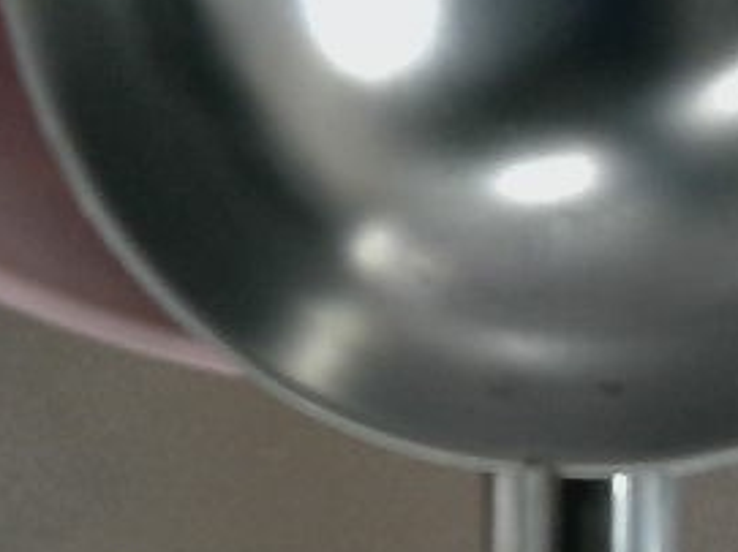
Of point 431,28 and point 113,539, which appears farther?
point 113,539

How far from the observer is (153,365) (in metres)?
0.241

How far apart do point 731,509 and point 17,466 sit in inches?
5.70

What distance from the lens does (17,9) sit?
4.95 inches

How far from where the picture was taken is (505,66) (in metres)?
0.134

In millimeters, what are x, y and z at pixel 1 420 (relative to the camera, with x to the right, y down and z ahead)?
(-70, 28, 246)

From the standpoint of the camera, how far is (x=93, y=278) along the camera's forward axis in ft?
0.433

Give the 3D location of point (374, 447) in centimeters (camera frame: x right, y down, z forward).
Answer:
(0.1, 3.4, 24.9)

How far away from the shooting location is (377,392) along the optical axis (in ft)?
0.389

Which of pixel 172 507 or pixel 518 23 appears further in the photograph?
pixel 172 507

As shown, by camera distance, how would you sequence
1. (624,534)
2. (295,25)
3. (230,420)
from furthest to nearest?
(230,420) → (295,25) → (624,534)

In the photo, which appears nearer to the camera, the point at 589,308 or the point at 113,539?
the point at 589,308

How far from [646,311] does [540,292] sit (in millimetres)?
11

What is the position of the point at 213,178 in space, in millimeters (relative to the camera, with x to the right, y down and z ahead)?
(-15, -10, 126)

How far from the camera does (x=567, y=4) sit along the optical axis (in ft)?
0.440

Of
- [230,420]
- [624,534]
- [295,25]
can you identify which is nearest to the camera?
[624,534]

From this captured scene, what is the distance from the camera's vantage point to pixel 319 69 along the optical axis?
0.133 meters

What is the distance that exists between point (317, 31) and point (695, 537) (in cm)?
16.7

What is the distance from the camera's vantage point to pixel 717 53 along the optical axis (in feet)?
0.433

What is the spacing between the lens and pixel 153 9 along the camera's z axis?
0.423 feet

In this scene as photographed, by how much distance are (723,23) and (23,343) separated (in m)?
0.152

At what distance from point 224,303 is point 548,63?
0.142ft
